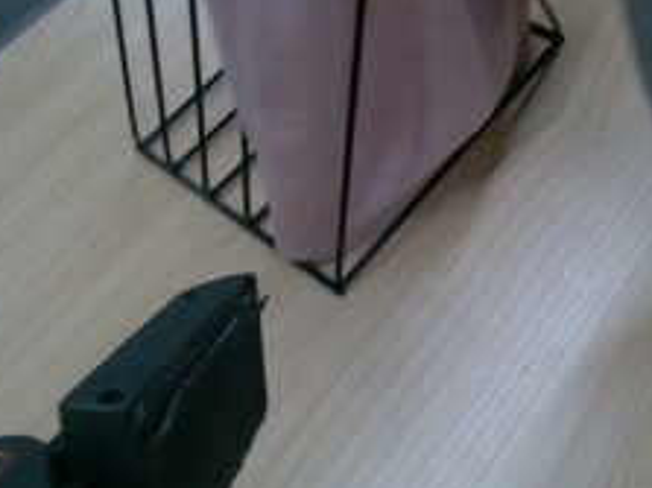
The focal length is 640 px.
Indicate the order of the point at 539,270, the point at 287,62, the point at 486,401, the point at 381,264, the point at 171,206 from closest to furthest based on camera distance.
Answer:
the point at 287,62 → the point at 486,401 → the point at 539,270 → the point at 381,264 → the point at 171,206

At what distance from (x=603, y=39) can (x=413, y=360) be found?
0.680 feet

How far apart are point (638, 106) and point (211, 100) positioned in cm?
23.7

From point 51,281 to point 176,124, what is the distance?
0.109 m

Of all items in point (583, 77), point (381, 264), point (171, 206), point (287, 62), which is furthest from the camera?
point (171, 206)

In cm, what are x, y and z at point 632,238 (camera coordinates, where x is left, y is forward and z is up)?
(-13.9, 26.9, 0.3)

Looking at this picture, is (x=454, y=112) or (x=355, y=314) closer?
(x=454, y=112)

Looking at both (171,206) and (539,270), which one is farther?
(171,206)

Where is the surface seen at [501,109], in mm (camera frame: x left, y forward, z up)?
(-92, 325, 71)

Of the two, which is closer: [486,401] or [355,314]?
[486,401]

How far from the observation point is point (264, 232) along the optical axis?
0.327m

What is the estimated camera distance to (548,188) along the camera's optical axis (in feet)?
0.964

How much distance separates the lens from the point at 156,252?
340 millimetres

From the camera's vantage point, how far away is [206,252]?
331 millimetres

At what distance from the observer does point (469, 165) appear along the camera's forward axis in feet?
1.030

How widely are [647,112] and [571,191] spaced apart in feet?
0.203

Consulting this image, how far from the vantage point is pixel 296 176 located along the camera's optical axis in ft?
0.866

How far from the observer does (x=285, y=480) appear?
261mm

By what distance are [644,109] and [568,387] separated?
0.152m

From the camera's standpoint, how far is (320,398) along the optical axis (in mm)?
274

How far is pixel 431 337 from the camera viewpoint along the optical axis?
0.898 feet

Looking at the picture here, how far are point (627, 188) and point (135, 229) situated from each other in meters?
0.249

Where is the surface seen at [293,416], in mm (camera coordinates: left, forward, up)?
(13, 274, -74)
